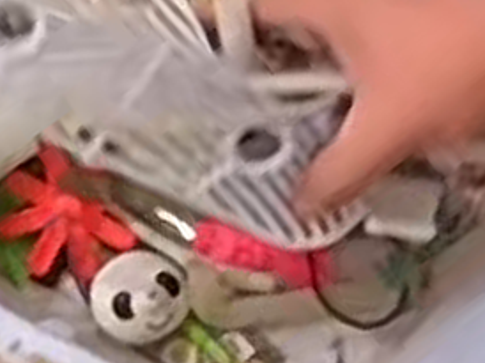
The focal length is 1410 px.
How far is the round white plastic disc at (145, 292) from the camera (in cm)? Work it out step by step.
Opposite edges: (87, 296), (190, 296)
Physical size ≈ 4.8 cm
Size in the image = 190 − 87 = 103 px
Depth = focal length × physical size / size in the image = 1410 × 4.8 / 103 = 65.7 cm
